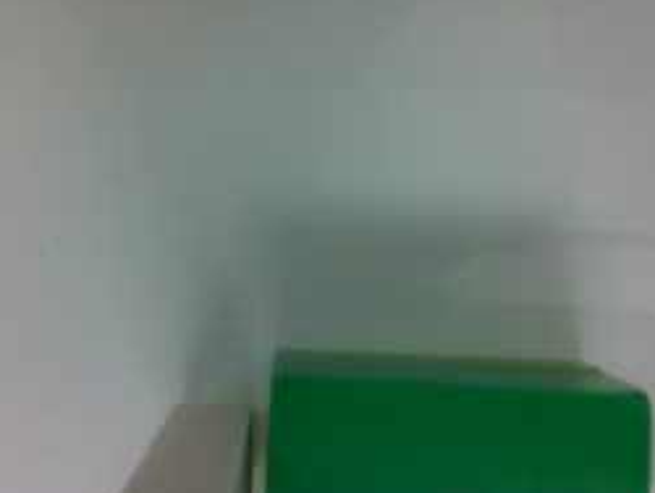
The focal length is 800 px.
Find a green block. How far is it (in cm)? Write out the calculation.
Pixel: (389, 441)
Edge pixels: (271, 439), (648, 452)
Span in the image = √((648 − 271)² + (452 − 439)²) = 377 px
Actual span ≈ 5.7 cm
Distance from the camera = focal length × actual span ÷ span in the image = 800 × 5.7 ÷ 377 = 12.1 cm
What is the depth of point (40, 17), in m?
0.154
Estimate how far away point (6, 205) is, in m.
0.153
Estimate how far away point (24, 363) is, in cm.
15.2
